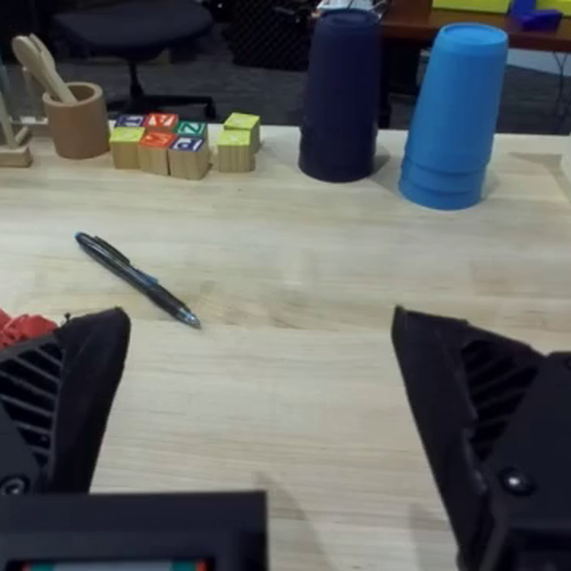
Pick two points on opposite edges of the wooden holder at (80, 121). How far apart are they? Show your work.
True span ≈ 5.8 cm
Opposite edges: (49, 128), (107, 113)
Span in pixels = √((107 − 49)² + (128 − 113)²) = 60 px
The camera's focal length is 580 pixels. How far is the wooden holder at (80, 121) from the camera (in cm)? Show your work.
Distance from the camera = focal length × true span ÷ span in pixels = 580 × 5.8 ÷ 60 = 56.1 cm
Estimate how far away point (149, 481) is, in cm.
31.3
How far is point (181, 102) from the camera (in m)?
2.62
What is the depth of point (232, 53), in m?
3.09
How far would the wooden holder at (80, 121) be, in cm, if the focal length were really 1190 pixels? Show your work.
Distance from the camera = focal length × true span ÷ span in pixels = 1190 × 5.8 ÷ 60 = 115.0 cm
